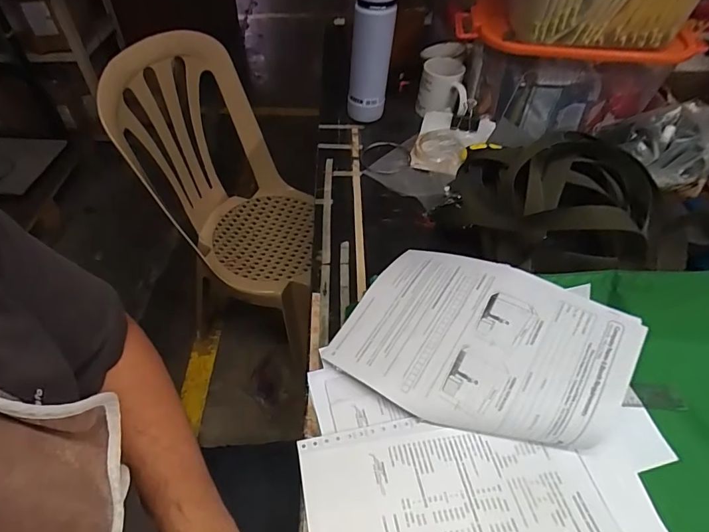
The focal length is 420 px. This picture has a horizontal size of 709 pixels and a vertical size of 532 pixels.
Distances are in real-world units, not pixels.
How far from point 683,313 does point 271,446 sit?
52.2 centimetres

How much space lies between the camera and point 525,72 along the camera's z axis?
75.3cm

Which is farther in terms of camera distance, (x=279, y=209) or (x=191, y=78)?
(x=279, y=209)

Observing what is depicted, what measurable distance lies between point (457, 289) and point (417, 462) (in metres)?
0.20

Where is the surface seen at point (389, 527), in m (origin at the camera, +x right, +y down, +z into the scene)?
(0.029, 0.248, 0.420)

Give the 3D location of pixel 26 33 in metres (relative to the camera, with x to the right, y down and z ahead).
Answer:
(-1.447, -1.023, 1.637)

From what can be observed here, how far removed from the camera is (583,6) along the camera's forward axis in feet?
2.18

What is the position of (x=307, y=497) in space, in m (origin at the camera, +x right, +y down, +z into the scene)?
(-0.052, 0.233, 0.434)

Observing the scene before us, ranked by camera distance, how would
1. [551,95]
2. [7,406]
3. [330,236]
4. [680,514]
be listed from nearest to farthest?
[7,406]
[680,514]
[330,236]
[551,95]

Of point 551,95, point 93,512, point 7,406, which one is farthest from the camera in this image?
point 551,95

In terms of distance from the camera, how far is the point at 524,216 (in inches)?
21.38

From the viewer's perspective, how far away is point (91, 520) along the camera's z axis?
197 millimetres

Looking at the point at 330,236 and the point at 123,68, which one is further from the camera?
the point at 123,68

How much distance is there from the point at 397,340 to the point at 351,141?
460mm

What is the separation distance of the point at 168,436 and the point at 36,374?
0.475ft

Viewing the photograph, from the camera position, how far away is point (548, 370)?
18.50 inches

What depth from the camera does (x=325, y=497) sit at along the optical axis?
0.43m

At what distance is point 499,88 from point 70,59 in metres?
1.91

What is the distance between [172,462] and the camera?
0.33 meters

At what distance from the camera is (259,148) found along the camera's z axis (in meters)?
1.19

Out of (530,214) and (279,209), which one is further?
(279,209)

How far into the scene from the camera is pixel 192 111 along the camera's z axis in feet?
3.51

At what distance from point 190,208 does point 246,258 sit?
0.656 ft
